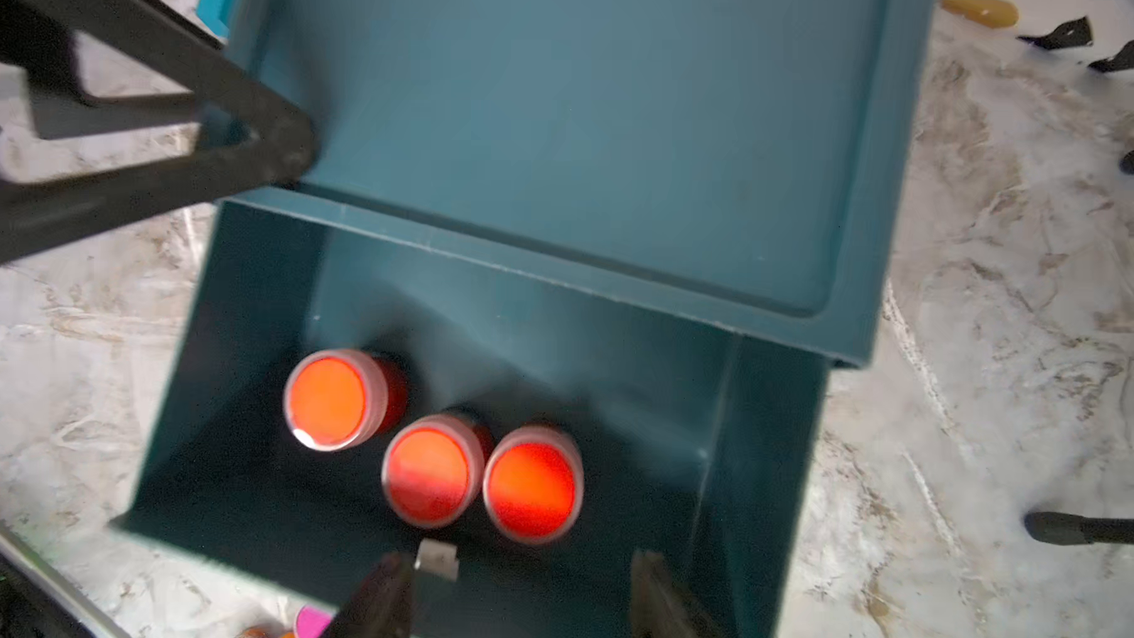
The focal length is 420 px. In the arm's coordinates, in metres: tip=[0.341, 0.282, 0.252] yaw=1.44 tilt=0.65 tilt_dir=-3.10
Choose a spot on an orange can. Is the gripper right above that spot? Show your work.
Orange can: pixel (345, 389)
Going straight down, the gripper lands at: (541, 527)
Offset right in the picture ≈ -0.068 m
Offset up in the picture ≈ 0.040 m
Picture right, in the arm's axes = (cos(yaw), sin(yaw)) = (cos(1.44), sin(1.44)) = (0.130, 0.991)
Picture up, in the arm's axes = (-sin(yaw), cos(yaw)) = (-0.991, 0.130)
Move = offset right × picture right + offset up × picture up = -0.068 × (0.130, 0.991) + 0.040 × (-0.991, 0.130) = (-0.048, -0.062) m
New position = tip + move = (0.341, 0.282) + (-0.048, -0.062) = (0.293, 0.220) m
Length of the move = √((-0.048)² + (-0.062)²) = 0.078 m
Lined up (within 0.02 m)? 0.078 ≥ 0.02, so no
